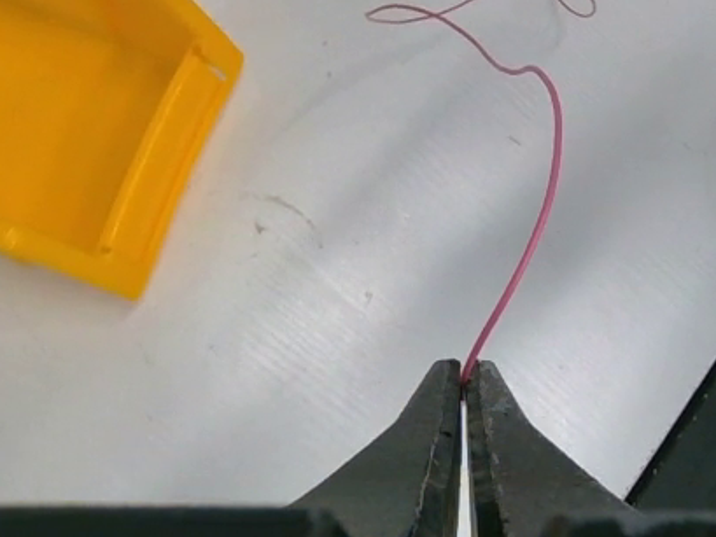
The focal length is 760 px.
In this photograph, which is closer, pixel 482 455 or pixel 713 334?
pixel 482 455

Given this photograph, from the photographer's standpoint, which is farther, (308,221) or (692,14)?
(692,14)

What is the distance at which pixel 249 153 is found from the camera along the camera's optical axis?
1.239ft

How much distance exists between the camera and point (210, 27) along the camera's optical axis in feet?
1.09

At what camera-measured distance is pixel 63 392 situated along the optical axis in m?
0.35

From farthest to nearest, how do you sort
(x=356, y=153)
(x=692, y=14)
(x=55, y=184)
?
(x=692, y=14) > (x=356, y=153) > (x=55, y=184)

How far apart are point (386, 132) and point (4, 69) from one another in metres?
0.17

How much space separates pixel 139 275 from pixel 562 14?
0.27 meters

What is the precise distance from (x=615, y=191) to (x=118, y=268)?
258mm

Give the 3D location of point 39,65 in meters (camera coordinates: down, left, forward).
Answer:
(-0.090, 0.140, 0.365)

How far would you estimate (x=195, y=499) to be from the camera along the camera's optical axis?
1.146ft

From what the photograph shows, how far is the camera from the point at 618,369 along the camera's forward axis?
394 millimetres

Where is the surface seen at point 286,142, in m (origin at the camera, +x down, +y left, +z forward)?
(-0.061, 0.033, 0.382)

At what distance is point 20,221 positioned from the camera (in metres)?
0.35

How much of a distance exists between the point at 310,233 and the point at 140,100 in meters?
0.10

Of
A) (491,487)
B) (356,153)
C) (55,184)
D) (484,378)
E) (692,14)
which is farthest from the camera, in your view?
(692,14)

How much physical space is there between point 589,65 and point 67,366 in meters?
0.31

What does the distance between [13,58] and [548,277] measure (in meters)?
0.27

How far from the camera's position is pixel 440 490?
0.09 metres

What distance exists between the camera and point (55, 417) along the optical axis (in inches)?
13.59

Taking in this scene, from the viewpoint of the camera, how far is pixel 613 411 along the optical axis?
0.39 meters

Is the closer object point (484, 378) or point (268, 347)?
point (484, 378)

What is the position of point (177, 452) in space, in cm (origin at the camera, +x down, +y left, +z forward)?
(8.2, 7.8, 35.1)
